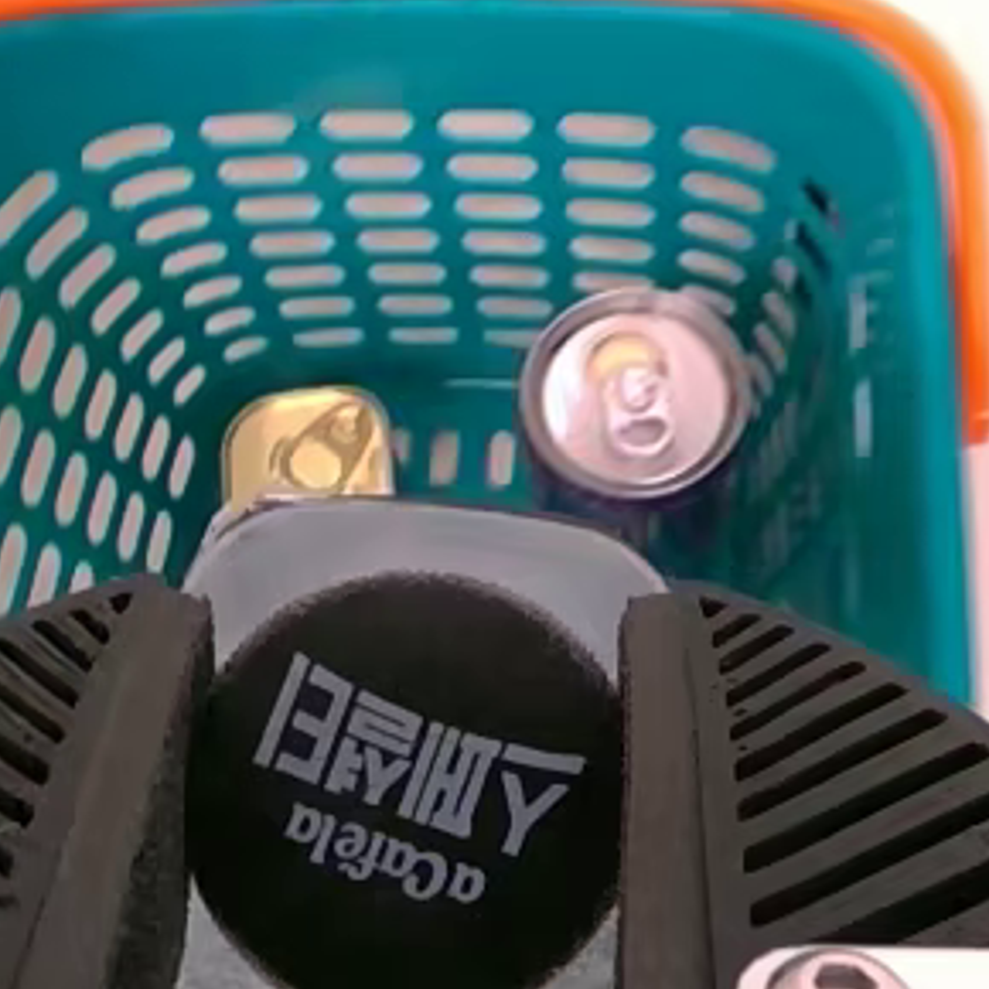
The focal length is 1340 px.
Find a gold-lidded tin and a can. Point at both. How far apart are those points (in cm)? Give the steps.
Gold-lidded tin: pixel (312, 441), depth ≈ 43.7 cm
Can: pixel (636, 393), depth ≈ 32.2 cm
Gap across the image ≈ 9.6 cm
Depth gap = 43.7 - 32.2 = 11.5 cm
Straight-line distance = √(gap across the image² + depth gap²) = √(9.6² + 11.5²) = 15.0 cm
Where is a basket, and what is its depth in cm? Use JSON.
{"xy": [97, 206], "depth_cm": 38.6}
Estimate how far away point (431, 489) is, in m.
0.481
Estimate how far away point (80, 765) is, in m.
0.096
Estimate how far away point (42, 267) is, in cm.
38.0
